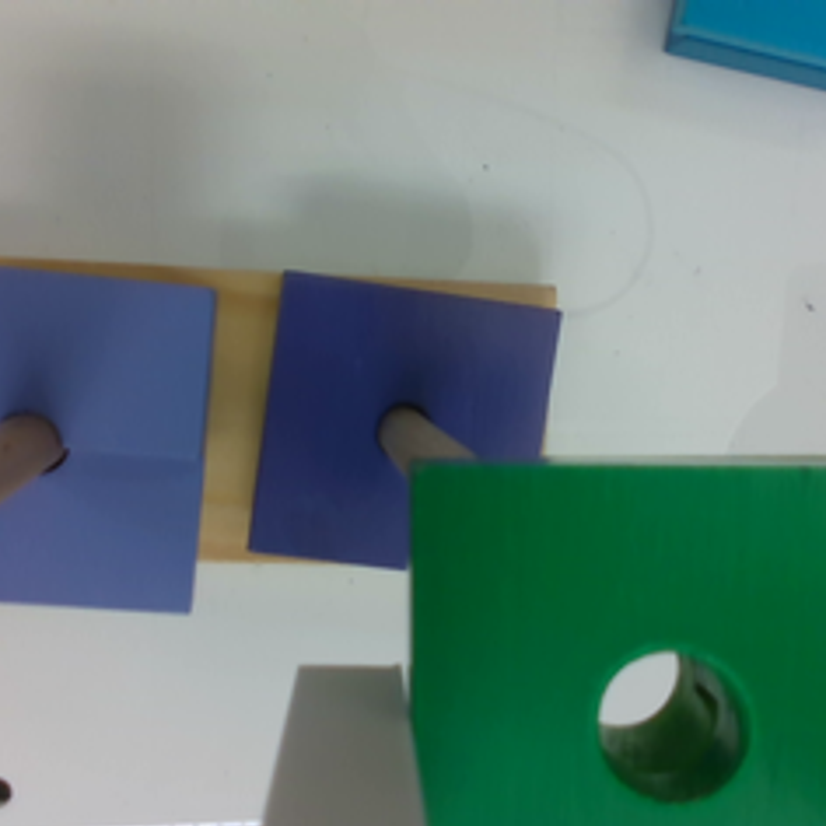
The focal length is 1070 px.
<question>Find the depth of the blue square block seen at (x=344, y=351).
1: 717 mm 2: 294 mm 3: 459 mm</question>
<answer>2</answer>
